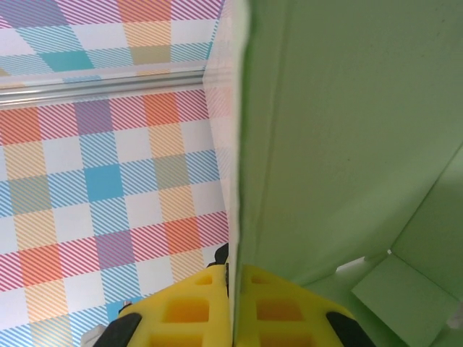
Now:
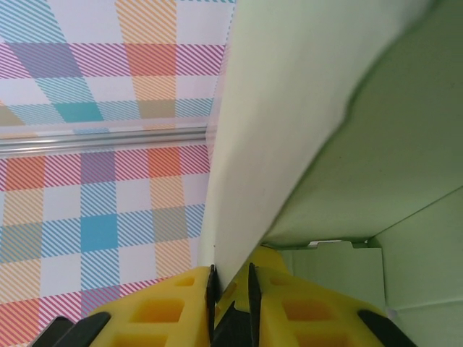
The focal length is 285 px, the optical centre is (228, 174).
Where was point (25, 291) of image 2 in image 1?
[43, 238]
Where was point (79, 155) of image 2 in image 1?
[73, 104]
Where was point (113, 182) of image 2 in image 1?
[112, 132]
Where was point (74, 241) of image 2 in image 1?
[80, 191]
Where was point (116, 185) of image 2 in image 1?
[114, 135]
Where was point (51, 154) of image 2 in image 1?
[43, 105]
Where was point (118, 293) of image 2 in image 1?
[129, 237]
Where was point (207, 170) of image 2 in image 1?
[206, 117]
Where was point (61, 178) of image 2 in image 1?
[57, 129]
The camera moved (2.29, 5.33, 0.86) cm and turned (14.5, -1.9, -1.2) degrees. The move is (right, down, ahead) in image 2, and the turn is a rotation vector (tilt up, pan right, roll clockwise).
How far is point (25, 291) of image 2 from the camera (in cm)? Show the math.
In image 1: (43, 238)
Lens distortion: small
With the camera's turn undone = (43, 238) rotated by (-14.5, 1.9, 1.2) degrees = (38, 313)
Parallax in y = 313 - 291 = 22 px
Pixels from centre = 313 - 174 = 139 px
Depth = (focal length × move down - pixels from centre × move ahead) / parallax = (285 × 5.33 - 139 × 0.86) / 22 = (1519.05 - 119.54) / 22 = 1399.51 / 22 = 63.6 cm
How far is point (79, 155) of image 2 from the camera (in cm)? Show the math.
In image 1: (73, 104)
Lens distortion: small
With the camera's turn undone = (73, 104) rotated by (-14.5, 1.9, 1.2) degrees = (90, 175)
Parallax in y = 175 - 155 = 20 px
Pixels from centre = 175 - 174 = 1 px
Depth = (focal length × move down - pixels from centre × move ahead) / parallax = (285 × 5.33 - 1 × 0.86) / 20 = (1519.05 - 0.86) / 20 = 1518.19 / 20 = 75.9 cm
